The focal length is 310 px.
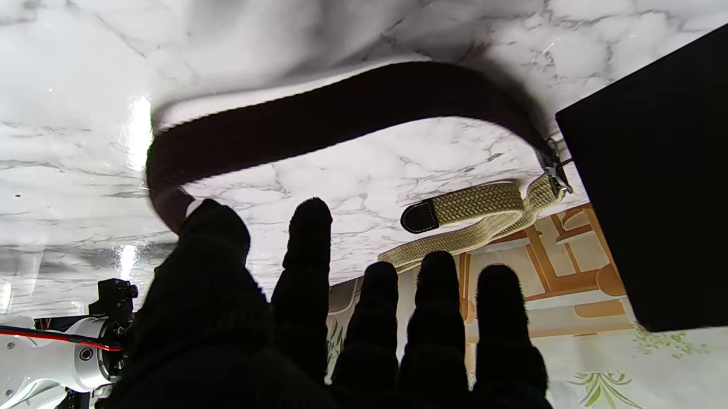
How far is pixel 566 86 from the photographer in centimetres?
18.6

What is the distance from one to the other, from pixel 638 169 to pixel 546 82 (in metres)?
0.073

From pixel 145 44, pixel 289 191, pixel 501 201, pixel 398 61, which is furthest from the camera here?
pixel 501 201

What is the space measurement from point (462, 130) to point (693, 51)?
0.123 m

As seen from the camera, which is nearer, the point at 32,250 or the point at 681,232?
the point at 681,232

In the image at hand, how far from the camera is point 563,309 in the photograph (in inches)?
20.50

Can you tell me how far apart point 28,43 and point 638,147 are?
0.970 feet

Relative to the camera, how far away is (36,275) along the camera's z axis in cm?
39.8

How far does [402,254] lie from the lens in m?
0.523

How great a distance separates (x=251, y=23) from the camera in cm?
12.2

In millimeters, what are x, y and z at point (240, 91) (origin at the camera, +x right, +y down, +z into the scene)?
(-58, -63, 154)

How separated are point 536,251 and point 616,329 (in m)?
0.164

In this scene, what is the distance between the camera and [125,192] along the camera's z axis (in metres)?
0.231

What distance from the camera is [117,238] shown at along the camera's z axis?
0.319 meters

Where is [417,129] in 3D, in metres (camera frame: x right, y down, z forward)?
(0.040, -0.059, 0.208)

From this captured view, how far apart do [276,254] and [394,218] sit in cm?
19.1

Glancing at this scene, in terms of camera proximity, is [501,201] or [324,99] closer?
[324,99]

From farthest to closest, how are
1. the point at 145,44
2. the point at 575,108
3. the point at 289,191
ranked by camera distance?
the point at 289,191, the point at 575,108, the point at 145,44

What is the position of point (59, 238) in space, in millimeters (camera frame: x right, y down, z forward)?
(-285, 20, 294)

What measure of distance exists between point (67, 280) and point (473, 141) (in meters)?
0.571

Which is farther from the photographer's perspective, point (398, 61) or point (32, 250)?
point (32, 250)

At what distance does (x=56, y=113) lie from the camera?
0.150 m

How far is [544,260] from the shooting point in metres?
0.561
